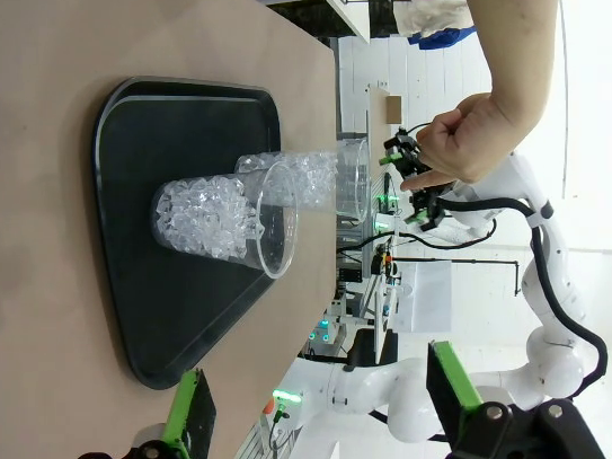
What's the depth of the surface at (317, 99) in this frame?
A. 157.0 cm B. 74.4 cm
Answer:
B. 74.4 cm
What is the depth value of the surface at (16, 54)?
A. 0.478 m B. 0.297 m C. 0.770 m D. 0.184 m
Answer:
D. 0.184 m
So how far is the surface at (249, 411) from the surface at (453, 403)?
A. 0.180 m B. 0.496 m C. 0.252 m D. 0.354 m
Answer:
B. 0.496 m
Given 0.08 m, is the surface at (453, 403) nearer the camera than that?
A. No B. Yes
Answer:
A. No
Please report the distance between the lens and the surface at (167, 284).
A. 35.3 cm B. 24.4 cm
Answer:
A. 35.3 cm
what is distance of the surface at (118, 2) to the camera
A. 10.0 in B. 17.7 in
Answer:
A. 10.0 in
